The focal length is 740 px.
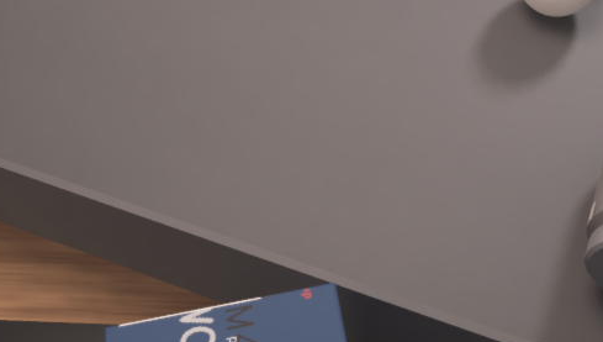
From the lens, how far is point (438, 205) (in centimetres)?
42.5

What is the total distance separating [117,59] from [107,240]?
0.523 ft

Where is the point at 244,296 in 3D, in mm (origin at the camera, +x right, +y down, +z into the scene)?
(-28, 64, 386)

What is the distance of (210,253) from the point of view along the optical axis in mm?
357

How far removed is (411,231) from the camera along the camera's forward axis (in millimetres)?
418

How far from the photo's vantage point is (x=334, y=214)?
42.9 cm

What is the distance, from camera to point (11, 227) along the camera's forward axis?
45.0cm

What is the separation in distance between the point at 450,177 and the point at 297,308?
0.784 feet

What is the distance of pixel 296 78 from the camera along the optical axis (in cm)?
49.1

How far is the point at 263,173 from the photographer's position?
450mm

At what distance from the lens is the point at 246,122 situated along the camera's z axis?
0.47 m

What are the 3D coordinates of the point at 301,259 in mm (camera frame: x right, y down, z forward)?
(0, 49, 415)

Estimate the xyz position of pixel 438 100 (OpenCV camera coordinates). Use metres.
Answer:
(0.087, -0.045, 0.469)

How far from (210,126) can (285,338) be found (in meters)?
0.28

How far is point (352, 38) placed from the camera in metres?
0.51
